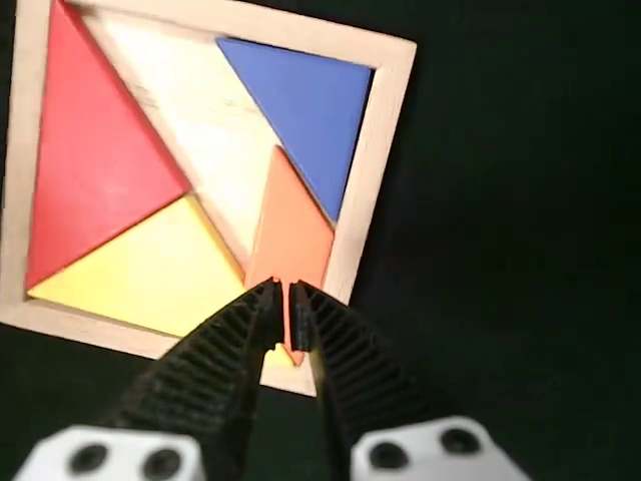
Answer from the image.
<question>What is the distance between the camera and the tray seen at (386, 151)?
[1] 0.068 m
[2] 0.032 m
[3] 0.146 m</question>
<answer>3</answer>
<question>Less than 0.1 m from the camera: is that where the spot at pixel (53, 405) is?
[1] No
[2] Yes</question>
<answer>1</answer>
<question>I'd like the distance from the camera to the spot at pixel (89, 164).
[1] 0.071 m
[2] 0.153 m</question>
<answer>2</answer>
<question>Guess how far the spot at pixel (238, 233) is from the lens.
[1] 0.159 m
[2] 0.052 m
[3] 0.091 m
[4] 0.030 m</question>
<answer>1</answer>
<question>How far away from the viewer does the spot at pixel (101, 309) sit?
[1] 0.286 m
[2] 0.165 m
[3] 0.096 m</question>
<answer>2</answer>
<question>Say the depth of the spot at pixel (493, 256).
[1] 0.155 m
[2] 0.574 m
[3] 0.298 m
[4] 1.105 m</question>
<answer>1</answer>
<question>How far from the camera would you say the spot at pixel (540, 338) is?
[1] 0.108 m
[2] 0.160 m</question>
<answer>2</answer>
